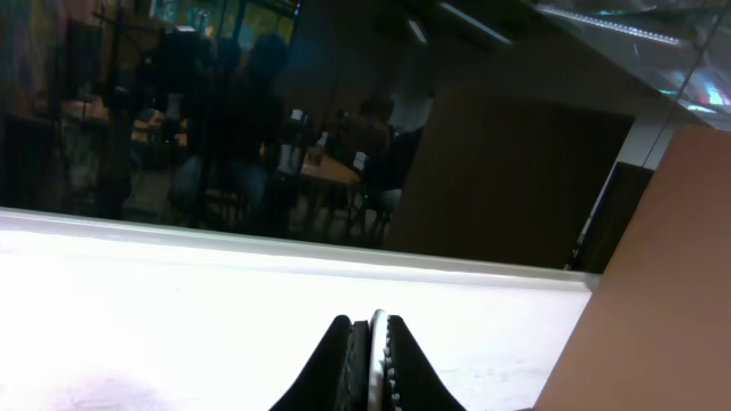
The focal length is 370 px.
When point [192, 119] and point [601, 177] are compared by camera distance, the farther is point [601, 177].
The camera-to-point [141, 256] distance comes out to 16.4 inches.
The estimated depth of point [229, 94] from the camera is 18.5 inches.
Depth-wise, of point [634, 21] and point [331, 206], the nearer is point [331, 206].
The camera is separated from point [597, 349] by 33.2 inches.
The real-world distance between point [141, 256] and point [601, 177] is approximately 34.9 inches.
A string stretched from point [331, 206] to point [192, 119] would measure 9.0 inches.
